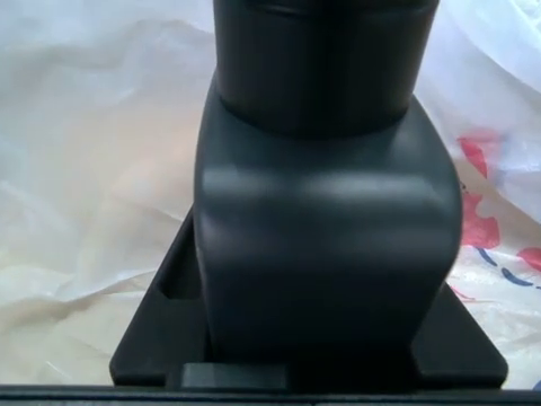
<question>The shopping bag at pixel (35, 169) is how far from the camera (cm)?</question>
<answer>Roughly 14.0 cm from the viewpoint.</answer>
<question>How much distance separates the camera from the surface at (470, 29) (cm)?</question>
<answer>Its depth is about 16.0 cm.</answer>
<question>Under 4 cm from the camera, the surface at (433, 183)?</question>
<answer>Nope</answer>
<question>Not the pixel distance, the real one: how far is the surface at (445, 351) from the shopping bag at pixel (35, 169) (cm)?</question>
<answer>About 14.8 cm.</answer>
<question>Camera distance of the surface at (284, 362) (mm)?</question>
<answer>The surface at (284, 362) sits about 67 mm away.</answer>
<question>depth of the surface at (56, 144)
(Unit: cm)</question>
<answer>It's 14.5 cm away.</answer>
